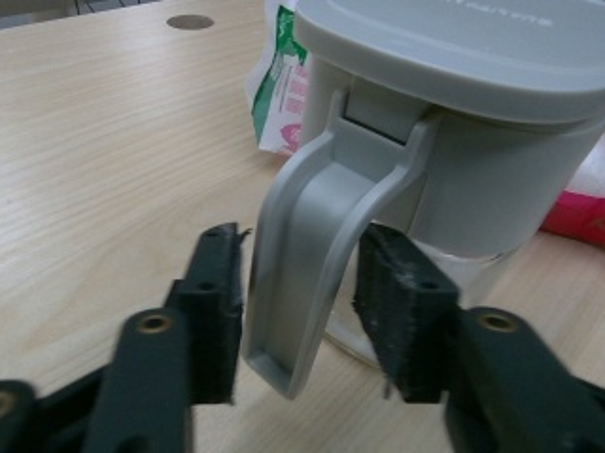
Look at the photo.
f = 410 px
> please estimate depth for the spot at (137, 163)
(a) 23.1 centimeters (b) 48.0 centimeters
a
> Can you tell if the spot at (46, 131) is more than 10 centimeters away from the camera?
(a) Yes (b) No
a
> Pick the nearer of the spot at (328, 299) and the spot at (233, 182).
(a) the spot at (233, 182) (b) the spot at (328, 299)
b
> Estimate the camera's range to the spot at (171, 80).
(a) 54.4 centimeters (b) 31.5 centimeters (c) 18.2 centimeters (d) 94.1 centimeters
b
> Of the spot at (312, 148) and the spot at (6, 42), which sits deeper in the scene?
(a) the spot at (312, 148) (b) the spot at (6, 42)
b
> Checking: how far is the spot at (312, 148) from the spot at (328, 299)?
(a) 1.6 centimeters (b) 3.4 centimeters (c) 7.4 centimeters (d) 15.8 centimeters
b
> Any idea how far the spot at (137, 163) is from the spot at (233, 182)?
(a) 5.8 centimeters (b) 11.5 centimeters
a
